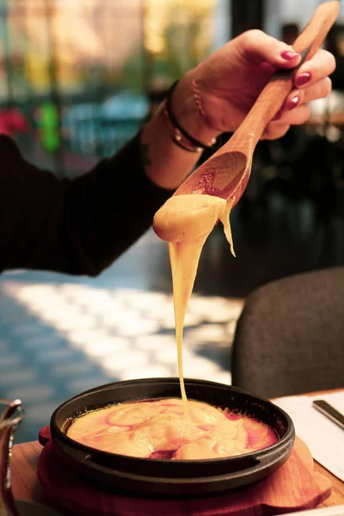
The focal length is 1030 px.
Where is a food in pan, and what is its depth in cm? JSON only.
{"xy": [170, 431], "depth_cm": 70.3}
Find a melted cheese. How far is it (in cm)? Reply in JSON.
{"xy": [187, 248], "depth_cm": 76.5}
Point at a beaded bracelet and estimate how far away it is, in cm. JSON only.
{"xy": [179, 130], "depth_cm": 103.2}
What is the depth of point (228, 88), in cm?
100.8
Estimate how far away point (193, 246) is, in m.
0.765
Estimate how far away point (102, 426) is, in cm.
72.9
